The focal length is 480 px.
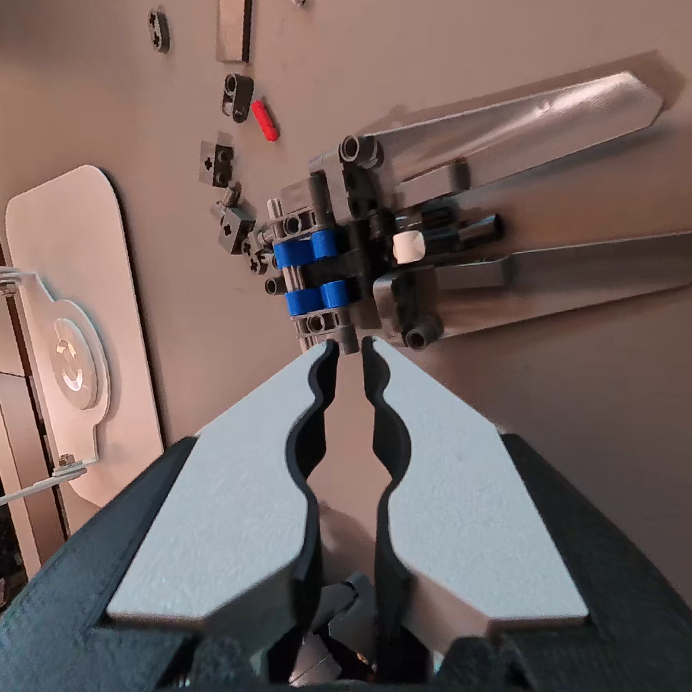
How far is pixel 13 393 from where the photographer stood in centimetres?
44.1

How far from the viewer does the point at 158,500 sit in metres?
0.078

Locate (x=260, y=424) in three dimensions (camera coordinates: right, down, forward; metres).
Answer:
(-0.018, 0.017, 0.097)

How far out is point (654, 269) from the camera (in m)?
0.118

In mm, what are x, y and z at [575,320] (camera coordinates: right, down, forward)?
(63, -5, 132)

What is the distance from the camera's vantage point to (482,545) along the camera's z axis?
0.070m

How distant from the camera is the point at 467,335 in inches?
6.01

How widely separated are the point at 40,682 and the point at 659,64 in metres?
0.159

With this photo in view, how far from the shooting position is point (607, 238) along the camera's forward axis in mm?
125

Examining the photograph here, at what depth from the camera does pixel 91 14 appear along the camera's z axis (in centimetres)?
25.2

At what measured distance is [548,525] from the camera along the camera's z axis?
0.073 meters

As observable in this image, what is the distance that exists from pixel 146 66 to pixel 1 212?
0.733 ft

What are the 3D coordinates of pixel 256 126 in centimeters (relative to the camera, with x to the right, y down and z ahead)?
(-3.5, -8.2, 19.5)

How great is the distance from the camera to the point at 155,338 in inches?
10.66
